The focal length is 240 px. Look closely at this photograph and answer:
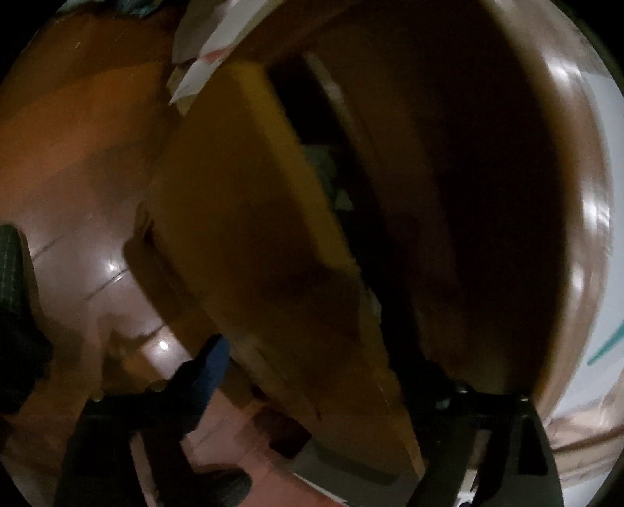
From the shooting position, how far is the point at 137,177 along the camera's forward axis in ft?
0.937

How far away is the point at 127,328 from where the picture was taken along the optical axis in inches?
10.79

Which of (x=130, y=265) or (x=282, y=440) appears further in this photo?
(x=282, y=440)

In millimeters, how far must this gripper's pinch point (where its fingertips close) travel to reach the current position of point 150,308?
298

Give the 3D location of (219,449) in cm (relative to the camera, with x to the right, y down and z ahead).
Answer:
(-16.7, 33.8, 33.2)

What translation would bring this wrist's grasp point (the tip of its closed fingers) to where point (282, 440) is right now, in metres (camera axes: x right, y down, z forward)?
(-0.057, 0.343, 0.299)

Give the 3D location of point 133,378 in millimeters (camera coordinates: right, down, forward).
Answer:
(-271, 171, 270)

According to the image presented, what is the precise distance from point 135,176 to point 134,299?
0.627 feet

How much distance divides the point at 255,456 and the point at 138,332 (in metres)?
0.341

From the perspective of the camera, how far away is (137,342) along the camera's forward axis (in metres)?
0.284

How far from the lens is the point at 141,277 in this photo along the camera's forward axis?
0.972ft

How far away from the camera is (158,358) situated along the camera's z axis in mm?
306

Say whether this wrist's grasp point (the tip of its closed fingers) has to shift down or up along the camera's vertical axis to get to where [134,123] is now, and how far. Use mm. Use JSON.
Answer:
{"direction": "up", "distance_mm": 281}

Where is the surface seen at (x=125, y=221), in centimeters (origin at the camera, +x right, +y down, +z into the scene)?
(-27.2, -7.0, 27.5)

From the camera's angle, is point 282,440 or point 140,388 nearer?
point 140,388

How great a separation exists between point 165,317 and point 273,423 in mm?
310

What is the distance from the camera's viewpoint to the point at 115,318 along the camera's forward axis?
0.262 m

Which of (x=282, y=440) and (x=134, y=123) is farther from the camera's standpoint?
(x=282, y=440)

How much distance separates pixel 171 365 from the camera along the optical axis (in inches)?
12.62

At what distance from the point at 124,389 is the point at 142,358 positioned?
0.215ft

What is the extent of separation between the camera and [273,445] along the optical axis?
0.414 meters

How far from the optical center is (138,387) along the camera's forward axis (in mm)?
274

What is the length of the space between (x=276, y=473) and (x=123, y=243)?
55.8 centimetres

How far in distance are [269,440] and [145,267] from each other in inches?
16.38
